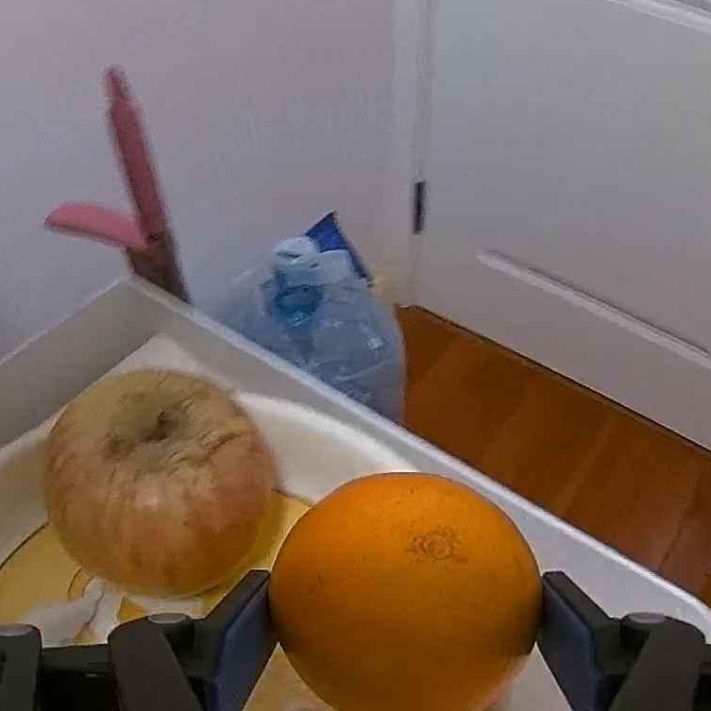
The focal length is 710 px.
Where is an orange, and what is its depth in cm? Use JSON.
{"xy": [407, 598], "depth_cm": 11.6}
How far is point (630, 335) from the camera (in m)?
1.208
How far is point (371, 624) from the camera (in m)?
0.115
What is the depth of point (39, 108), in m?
0.637
